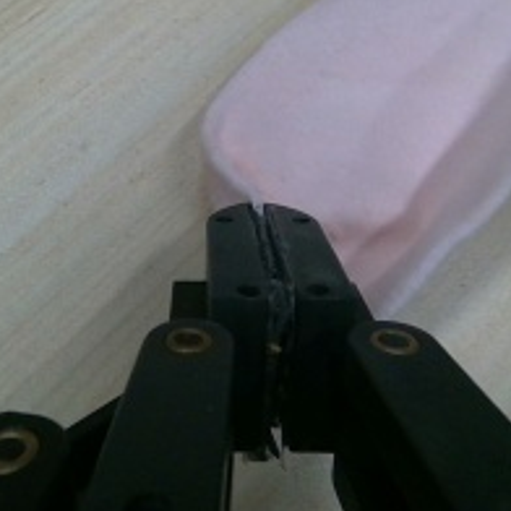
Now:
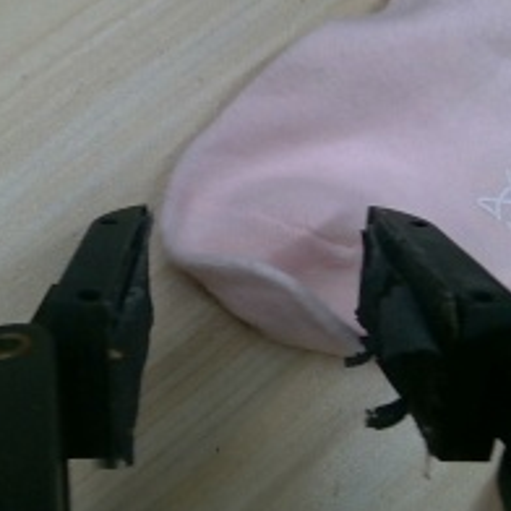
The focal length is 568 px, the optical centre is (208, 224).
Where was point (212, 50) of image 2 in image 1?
out of view
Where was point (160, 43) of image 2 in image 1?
out of view
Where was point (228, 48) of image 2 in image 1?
out of view
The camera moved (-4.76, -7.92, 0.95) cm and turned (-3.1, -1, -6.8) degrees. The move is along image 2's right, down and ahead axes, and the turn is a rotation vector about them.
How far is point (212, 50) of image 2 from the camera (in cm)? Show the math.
Match in image 1: out of view, so can't triangulate
Estimated depth ≈ 13.2 cm
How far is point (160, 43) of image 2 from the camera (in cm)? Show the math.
Match in image 1: out of view, so can't triangulate
Estimated depth ≈ 13.2 cm
